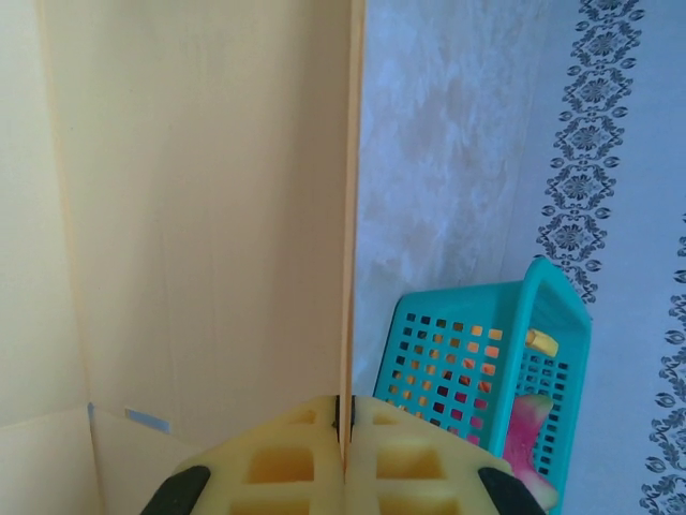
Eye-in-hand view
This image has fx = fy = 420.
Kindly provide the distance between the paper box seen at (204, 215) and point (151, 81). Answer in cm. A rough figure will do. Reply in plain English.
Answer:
The actual distance between the paper box seen at (204, 215) and point (151, 81) is close to 5 cm.
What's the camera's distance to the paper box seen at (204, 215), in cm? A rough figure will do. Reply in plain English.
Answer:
The range from the camera to the paper box seen at (204, 215) is 14 cm.
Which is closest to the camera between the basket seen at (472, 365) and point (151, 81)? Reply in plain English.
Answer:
Between point (151, 81) and the basket seen at (472, 365), the nearer to the camera turns out to be point (151, 81).
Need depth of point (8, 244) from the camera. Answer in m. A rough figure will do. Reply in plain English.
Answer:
In this image, the depth of point (8, 244) is roughly 0.15 m.
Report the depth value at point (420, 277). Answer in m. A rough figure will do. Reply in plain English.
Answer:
From where the picture was taken, point (420, 277) is about 0.35 m away.
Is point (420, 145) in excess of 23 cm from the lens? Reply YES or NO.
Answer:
YES.
